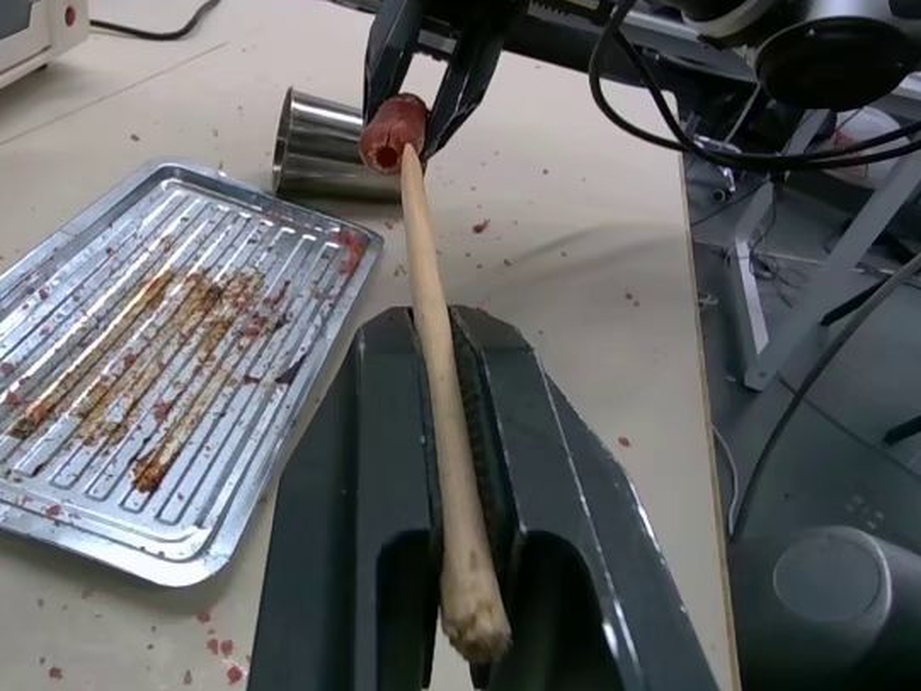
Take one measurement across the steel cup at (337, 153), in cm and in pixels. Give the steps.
True size ~ 5.2 cm
Edge pixels: (335, 196), (341, 104)
Size in pixels = sqrt((341 - 335)**2 + (196 - 104)**2) = 92 px
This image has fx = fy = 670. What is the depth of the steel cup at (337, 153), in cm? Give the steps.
Distance from the camera = focal length * true size / size in pixels = 670 * 5.2 / 92 = 37.9 cm
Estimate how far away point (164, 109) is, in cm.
45.8
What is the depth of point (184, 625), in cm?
19.1
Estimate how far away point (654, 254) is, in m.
0.40
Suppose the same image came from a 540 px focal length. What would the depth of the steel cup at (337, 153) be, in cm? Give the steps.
Distance from the camera = focal length * true size / size in pixels = 540 * 5.2 / 92 = 30.5 cm
